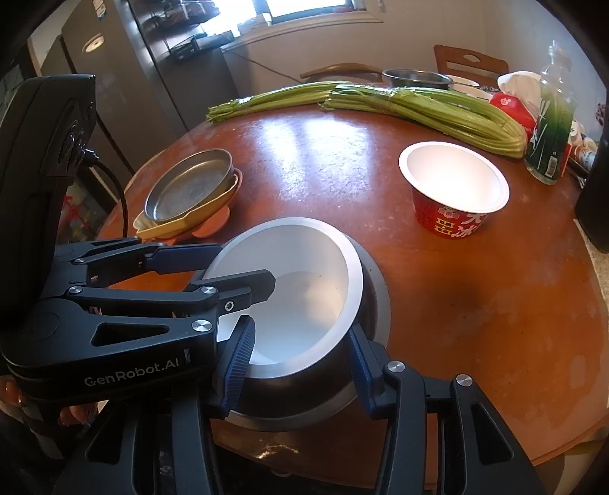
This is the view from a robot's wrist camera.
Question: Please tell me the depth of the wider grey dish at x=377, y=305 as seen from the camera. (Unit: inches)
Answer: 5.0

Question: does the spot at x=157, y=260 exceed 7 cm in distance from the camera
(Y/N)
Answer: Y

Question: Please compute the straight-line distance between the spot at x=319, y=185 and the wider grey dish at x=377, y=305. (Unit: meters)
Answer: 0.187

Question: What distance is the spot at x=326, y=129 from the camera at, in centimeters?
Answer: 36.5

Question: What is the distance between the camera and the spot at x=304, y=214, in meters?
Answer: 0.248

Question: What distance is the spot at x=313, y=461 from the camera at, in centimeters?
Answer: 11.5

